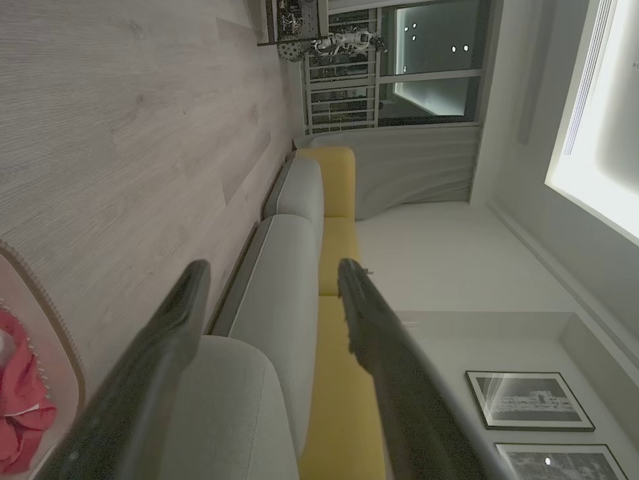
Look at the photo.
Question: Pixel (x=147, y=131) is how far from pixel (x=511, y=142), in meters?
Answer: 3.95 metres

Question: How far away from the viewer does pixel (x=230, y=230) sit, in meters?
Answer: 1.45 metres

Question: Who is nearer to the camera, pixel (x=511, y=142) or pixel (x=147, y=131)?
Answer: Pixel (x=147, y=131)

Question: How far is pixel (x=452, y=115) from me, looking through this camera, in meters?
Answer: 3.81 metres

